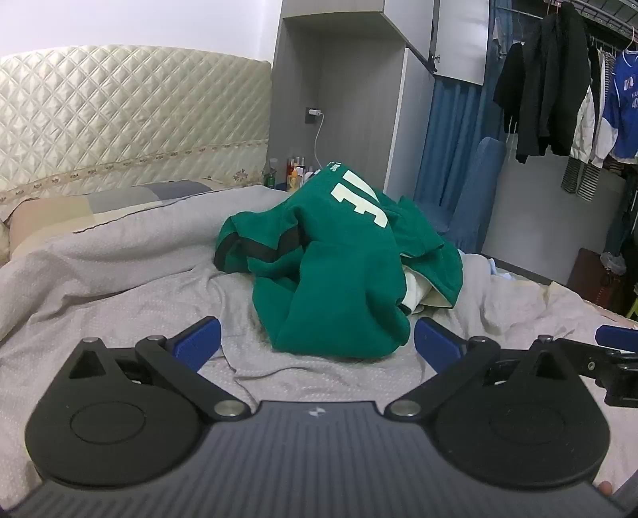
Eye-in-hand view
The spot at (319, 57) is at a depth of 1.33 m.
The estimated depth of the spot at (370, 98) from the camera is 1.34 m.
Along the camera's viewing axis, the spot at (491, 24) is 1.31 m out.
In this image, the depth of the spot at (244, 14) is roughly 0.92 m.
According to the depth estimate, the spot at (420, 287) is 0.47 m from the camera.
